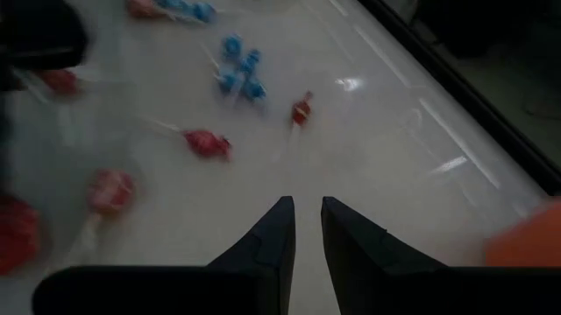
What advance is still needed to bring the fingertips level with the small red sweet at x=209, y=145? 134 mm
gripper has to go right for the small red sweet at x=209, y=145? nope
